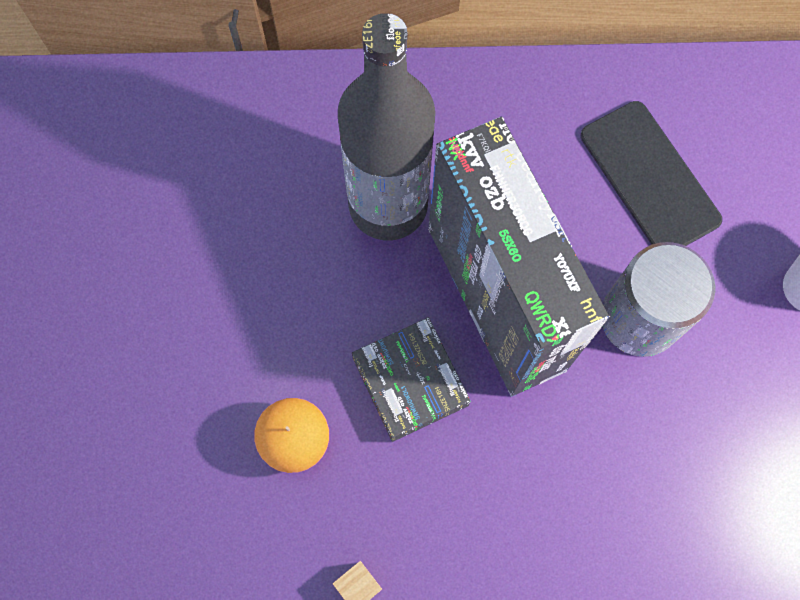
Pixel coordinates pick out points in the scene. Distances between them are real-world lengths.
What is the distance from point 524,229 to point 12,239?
0.499 m

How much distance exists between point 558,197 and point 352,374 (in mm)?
260

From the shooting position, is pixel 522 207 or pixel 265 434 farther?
pixel 265 434

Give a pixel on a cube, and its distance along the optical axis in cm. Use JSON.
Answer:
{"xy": [357, 584], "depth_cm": 82.1}

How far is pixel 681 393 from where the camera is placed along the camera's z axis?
896 millimetres

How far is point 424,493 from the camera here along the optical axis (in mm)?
870

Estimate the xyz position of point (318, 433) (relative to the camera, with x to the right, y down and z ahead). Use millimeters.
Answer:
(-69, 112, 835)

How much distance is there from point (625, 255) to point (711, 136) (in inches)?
6.03

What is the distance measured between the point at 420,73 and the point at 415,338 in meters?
0.279

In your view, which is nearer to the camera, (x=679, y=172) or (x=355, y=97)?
(x=355, y=97)

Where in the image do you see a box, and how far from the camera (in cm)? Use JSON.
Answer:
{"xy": [410, 379], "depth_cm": 87.0}

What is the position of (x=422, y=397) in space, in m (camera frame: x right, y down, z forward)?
(0.020, 0.085, 0.866)

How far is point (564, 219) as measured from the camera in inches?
37.10

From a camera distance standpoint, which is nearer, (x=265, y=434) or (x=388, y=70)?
(x=388, y=70)

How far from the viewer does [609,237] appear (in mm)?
938

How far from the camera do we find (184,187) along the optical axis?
95.0cm

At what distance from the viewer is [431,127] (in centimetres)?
76.2

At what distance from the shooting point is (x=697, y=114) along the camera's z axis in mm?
974

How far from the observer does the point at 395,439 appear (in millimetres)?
874
